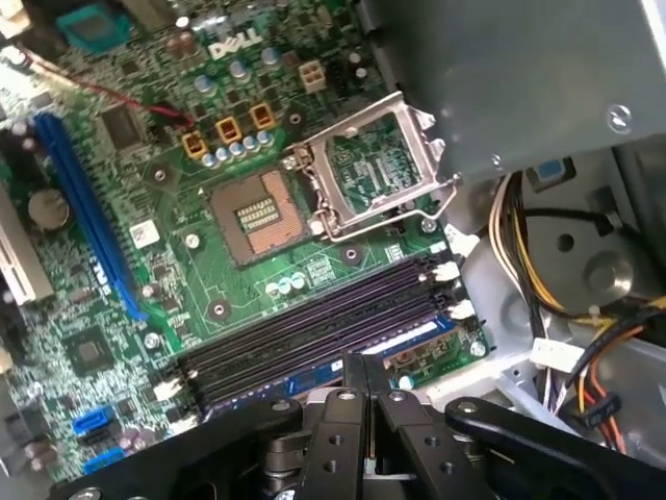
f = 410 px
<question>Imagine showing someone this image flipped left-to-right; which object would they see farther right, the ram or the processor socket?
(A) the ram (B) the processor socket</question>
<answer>B</answer>
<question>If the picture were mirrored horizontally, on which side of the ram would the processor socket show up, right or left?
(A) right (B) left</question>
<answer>A</answer>
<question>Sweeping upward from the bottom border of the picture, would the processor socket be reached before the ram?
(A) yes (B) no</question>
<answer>B</answer>
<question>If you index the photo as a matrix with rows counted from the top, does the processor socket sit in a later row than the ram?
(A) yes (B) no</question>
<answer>B</answer>
